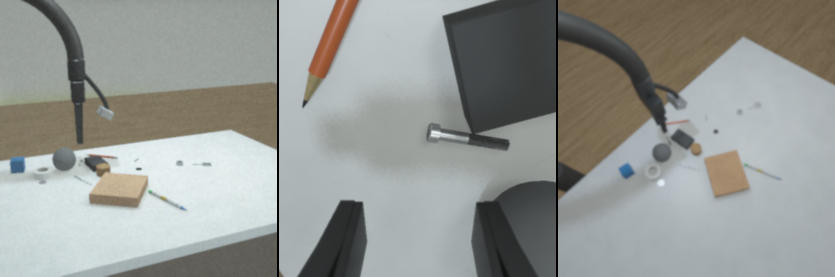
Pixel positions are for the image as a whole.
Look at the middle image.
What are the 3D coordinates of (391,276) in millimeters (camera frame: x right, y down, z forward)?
(-16, 90, 201)

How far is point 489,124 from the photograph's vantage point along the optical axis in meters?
0.126

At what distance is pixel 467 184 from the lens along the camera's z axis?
0.546 feet

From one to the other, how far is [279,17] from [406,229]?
12.4 centimetres

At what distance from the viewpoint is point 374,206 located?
17.1cm

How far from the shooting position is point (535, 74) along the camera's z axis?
11.6 centimetres

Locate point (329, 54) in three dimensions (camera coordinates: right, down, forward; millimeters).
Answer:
(-34, -33, 122)

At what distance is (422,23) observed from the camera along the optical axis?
0.124 meters

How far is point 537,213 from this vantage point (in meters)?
0.126

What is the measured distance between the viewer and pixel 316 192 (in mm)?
163

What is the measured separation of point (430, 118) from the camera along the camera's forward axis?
0.145 meters

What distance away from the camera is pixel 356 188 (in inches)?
6.44

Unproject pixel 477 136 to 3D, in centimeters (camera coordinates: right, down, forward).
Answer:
(2.8, -0.1, 14.5)

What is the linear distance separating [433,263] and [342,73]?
13.3 centimetres
